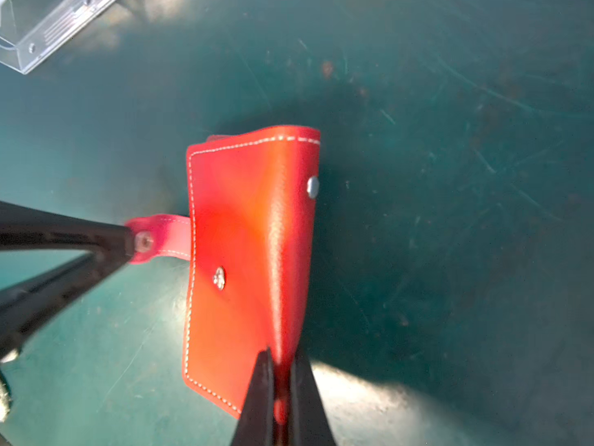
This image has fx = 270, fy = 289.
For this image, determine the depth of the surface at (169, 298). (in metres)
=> 0.150 m
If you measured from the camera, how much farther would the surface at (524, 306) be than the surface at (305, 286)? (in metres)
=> 0.022 m
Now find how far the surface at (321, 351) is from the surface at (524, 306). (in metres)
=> 0.078 m
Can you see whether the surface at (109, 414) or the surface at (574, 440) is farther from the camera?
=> the surface at (109, 414)
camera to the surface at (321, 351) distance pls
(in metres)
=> 0.129 m
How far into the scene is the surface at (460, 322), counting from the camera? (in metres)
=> 0.116 m
